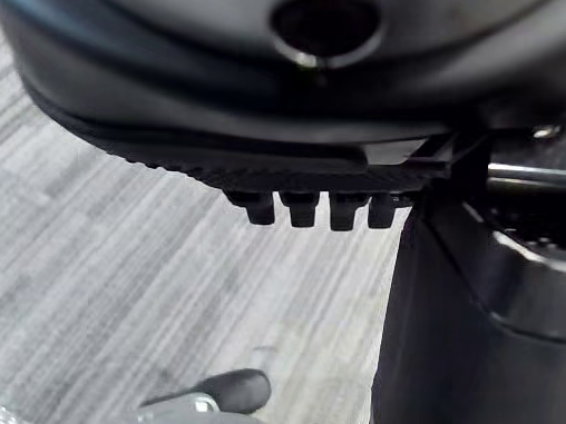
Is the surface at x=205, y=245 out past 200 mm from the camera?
Yes.
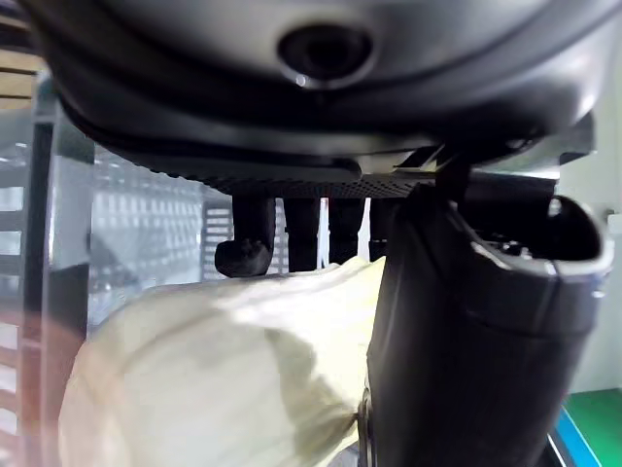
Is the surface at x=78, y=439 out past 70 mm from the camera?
Yes.
